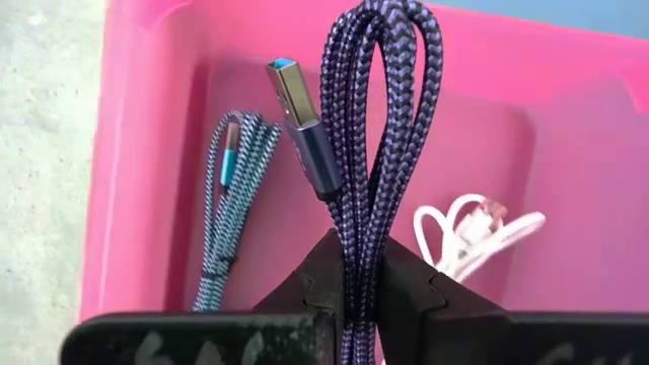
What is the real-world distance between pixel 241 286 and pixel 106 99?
11.1 cm

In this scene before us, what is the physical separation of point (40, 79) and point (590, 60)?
4.588 feet

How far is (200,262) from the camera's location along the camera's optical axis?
17.4 centimetres

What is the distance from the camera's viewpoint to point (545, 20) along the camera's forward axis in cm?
16.8

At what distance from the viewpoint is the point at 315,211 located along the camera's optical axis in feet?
0.571

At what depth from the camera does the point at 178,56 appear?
0.429 feet

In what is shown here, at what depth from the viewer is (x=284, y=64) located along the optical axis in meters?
0.078

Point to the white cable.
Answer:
(477, 233)

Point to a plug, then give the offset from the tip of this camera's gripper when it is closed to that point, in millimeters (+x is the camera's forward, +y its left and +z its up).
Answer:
[299,112], offset (-30, 17, 37)

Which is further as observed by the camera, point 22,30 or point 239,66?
point 22,30

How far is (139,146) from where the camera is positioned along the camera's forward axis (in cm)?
12.2

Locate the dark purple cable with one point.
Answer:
[399,121]

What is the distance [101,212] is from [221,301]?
8.6 cm

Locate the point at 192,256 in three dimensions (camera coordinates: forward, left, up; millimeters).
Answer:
(172, 71, -37)

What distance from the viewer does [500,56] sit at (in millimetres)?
130

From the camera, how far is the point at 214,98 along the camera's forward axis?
0.163m

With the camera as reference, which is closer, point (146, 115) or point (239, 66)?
point (146, 115)

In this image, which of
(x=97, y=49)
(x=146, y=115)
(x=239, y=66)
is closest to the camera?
(x=146, y=115)

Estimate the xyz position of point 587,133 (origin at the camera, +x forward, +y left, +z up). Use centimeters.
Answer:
(17.1, -13.7, 2.8)

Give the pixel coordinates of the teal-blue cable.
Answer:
(228, 203)

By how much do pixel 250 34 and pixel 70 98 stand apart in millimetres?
1218
